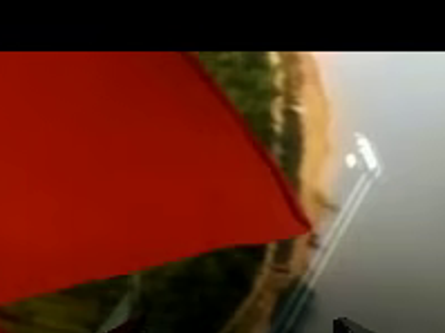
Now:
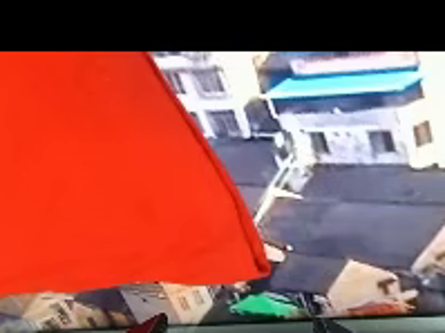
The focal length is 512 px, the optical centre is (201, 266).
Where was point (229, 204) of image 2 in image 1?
moved
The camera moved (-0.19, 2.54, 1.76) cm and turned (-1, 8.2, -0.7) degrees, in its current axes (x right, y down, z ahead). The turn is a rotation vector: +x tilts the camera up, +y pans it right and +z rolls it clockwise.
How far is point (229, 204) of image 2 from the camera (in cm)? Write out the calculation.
In image 1: it moved, so can't triangulate
Depth by eye ≈ 27.4 cm
